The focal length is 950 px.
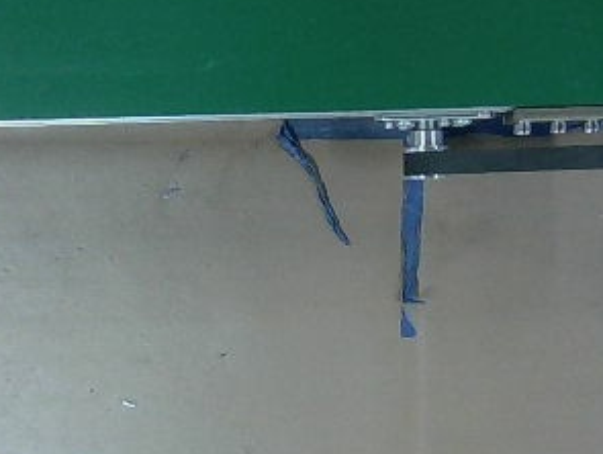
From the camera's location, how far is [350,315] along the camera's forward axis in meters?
0.466

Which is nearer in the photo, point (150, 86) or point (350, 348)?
point (150, 86)

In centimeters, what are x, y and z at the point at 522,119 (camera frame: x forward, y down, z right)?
(38.5, -4.3, 8.9)

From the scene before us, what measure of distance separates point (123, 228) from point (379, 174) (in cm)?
12.6

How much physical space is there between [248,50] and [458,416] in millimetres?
207

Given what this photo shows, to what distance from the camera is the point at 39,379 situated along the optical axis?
472mm

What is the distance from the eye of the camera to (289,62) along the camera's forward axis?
39.2 centimetres

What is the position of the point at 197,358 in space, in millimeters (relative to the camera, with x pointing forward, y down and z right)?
(469, 65, -52)

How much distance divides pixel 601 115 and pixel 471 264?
0.107 meters

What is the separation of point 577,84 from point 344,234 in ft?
0.437

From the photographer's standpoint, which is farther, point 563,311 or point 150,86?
point 563,311

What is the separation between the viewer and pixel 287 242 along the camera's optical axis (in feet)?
1.526

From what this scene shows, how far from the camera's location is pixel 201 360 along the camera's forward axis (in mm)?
469

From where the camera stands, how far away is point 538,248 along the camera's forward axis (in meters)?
0.461

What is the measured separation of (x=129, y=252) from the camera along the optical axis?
18.40 inches

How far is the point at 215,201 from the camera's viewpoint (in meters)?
0.465

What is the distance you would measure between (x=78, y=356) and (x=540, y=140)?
0.243m

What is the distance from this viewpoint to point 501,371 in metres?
0.465

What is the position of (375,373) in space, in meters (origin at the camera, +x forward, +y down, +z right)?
(0.467, 0.072, 0.036)

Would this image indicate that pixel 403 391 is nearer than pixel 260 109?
No

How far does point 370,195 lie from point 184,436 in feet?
0.497
